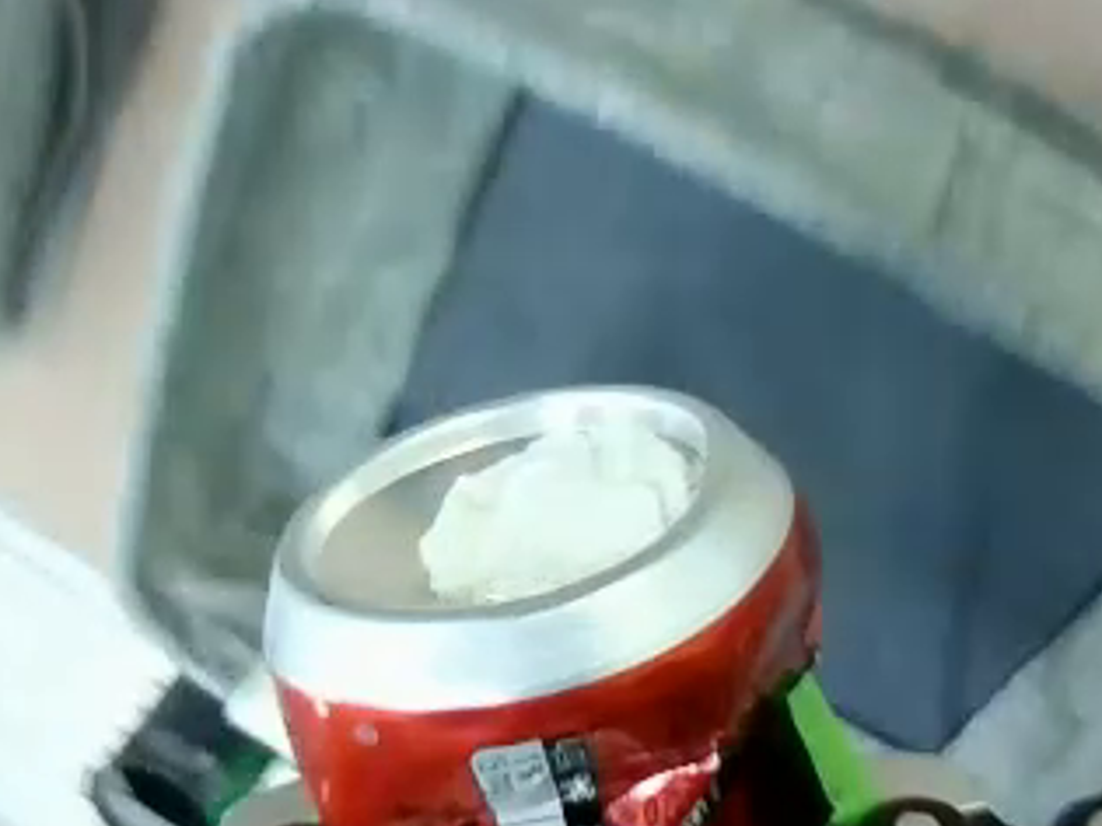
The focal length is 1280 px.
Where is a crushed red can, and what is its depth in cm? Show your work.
Pixel: (516, 764)
Edge pixels: (281, 701), (760, 701)
Size in the image = 760 - 281 = 479 px
Physical size ≈ 4.7 cm
Distance from the camera = focal length * physical size / size in the image = 1280 * 4.7 / 479 = 12.6 cm
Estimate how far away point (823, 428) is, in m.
0.341
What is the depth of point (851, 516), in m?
0.353
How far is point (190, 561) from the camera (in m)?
0.355
